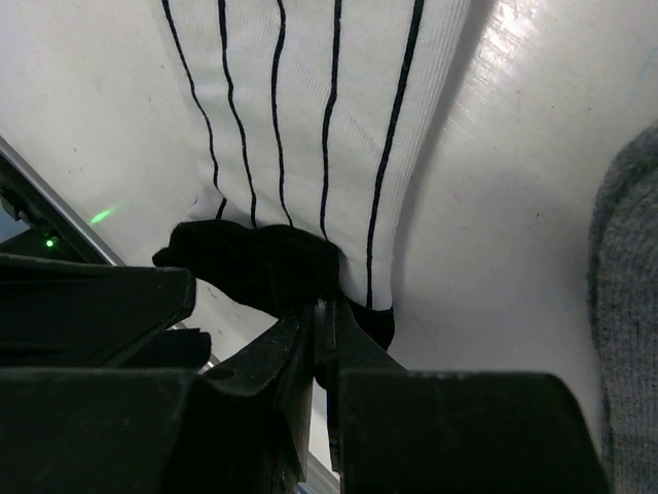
In this image, which is closer: pixel <150, 192> or pixel <220, 58>?
pixel <220, 58>
Would you say pixel <500, 36> or pixel <492, 319> is farther from the camera?
pixel <492, 319>
Report the depth value at pixel <401, 189>. Answer in cm. Digits only.
10.4
How far are pixel <500, 36> and pixel <162, 438> from each other? Answer in cm. Digits only.
8.2
So how far away from us is pixel <162, 438> in this picture? Answer in cm. Digits only.
3.1
the depth at pixel <43, 28>? Answer in cm. Digits only.
17.8
